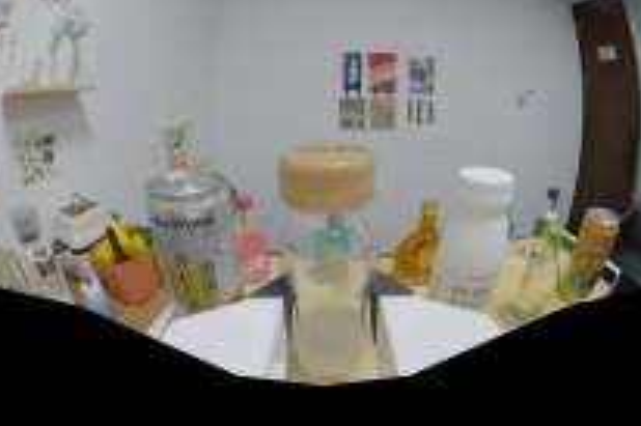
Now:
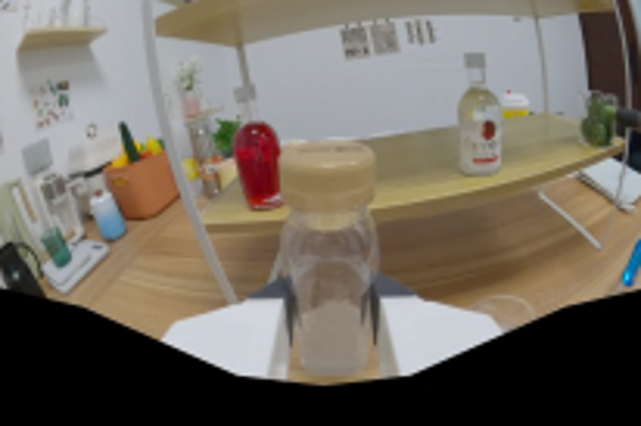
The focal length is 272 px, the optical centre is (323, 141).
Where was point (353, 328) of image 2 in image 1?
moved
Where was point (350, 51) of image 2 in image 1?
[345, 122]
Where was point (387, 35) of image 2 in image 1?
[386, 111]
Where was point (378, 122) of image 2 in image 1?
hidden
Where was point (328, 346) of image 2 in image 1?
moved
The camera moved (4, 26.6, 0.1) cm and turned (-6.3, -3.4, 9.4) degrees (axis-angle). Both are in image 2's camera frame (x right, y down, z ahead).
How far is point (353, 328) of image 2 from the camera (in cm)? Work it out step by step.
Match in image 1: it moved, so can't triangulate
Depth by eye ≈ 9.5 cm
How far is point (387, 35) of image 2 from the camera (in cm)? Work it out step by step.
Match in image 1: (386, 111)
Lens distortion: too large to triangulate
Depth by eye ≈ 184.2 cm
